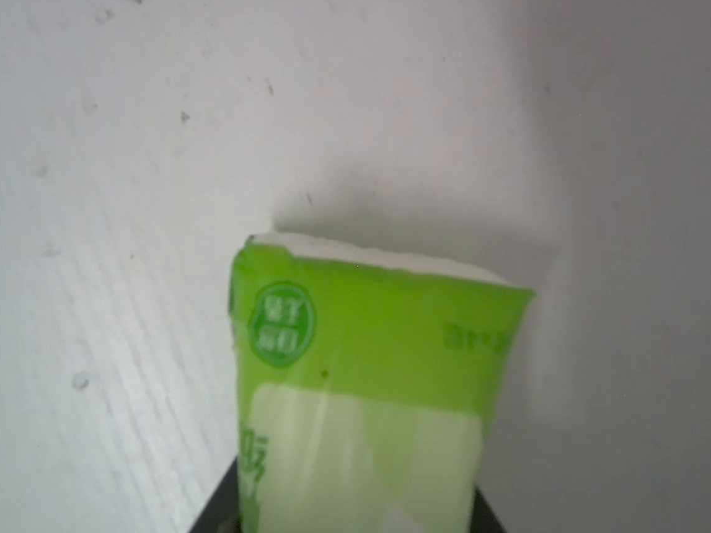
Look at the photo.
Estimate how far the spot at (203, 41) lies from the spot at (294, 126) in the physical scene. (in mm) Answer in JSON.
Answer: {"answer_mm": 28}
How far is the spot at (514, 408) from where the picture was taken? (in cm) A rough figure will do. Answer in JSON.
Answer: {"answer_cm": 10}
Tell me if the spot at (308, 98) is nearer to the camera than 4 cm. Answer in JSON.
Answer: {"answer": false}
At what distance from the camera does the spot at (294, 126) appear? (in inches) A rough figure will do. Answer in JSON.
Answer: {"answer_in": 4}
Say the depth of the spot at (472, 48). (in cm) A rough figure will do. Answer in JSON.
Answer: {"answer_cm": 9}
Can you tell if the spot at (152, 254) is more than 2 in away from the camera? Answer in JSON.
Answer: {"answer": true}
